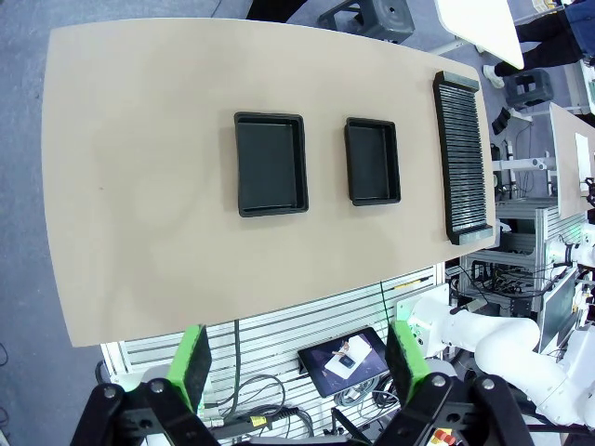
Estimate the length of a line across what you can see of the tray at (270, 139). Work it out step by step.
Actual size ≈ 12.8 cm
Edge pixels: (238, 165), (304, 162)
Apparent size = √((304 - 238)² + (165 - 162)²) = 66 px
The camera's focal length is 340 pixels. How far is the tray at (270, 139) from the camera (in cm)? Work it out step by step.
Depth = focal length × actual size / apparent size = 340 × 12.8 / 66 = 65.9 cm
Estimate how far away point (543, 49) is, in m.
1.743
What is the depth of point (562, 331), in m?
1.675
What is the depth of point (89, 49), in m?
0.463
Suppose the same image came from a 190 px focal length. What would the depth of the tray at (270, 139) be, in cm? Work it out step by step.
Depth = focal length × actual size / apparent size = 190 × 12.8 / 66 = 36.8 cm
